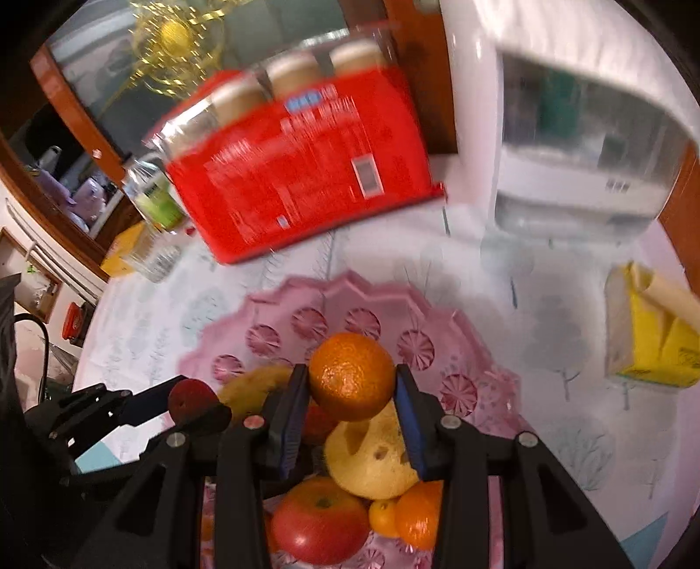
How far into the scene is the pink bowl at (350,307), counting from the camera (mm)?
Estimated at 195 mm.
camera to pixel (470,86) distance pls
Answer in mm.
Maybe 148 mm.
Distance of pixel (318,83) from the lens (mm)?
About 189 mm from the camera.
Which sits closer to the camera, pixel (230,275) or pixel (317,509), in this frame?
The nearer one is pixel (317,509).
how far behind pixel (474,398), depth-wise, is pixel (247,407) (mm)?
About 32 mm.
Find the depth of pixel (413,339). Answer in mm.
Somewhere near 177 mm.
